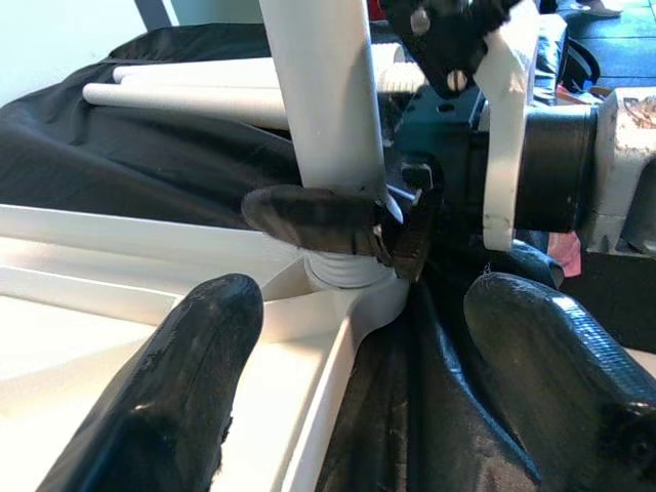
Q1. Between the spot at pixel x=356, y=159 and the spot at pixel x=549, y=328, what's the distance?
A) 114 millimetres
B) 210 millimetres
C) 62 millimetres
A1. A

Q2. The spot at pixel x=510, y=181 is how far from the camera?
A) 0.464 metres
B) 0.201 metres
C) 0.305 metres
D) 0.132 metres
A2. D

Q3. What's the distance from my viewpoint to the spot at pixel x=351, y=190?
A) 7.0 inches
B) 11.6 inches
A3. A

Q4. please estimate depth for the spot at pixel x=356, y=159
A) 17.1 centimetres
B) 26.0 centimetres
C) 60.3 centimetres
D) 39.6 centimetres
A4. A

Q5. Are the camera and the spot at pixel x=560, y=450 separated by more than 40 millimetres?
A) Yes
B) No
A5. A

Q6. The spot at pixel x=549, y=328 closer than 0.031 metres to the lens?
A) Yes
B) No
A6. B

